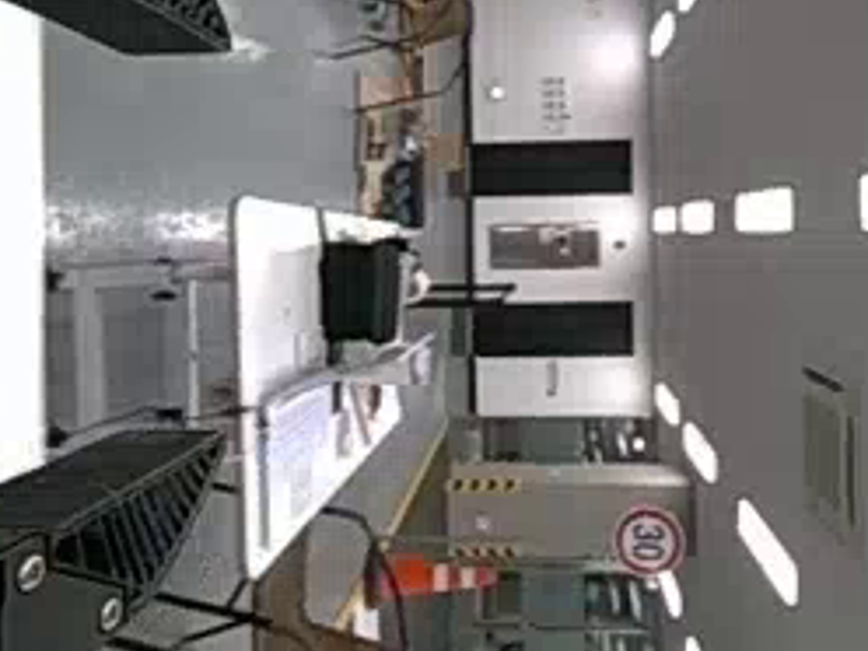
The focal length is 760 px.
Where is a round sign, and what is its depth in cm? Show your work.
Position in the image: (649, 533)
Edge pixels: (617, 542), (684, 542)
Apparent span = 684 − 617 = 67 px
True span ≈ 44.7 cm
Depth = focal length × true span / apparent span = 760 × 44.7 / 67 = 507.0 cm
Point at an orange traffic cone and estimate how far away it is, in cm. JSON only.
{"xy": [428, 579], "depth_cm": 472.4}
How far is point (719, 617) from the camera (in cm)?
652.0
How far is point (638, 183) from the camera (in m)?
9.238
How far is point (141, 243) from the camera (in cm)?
227.7
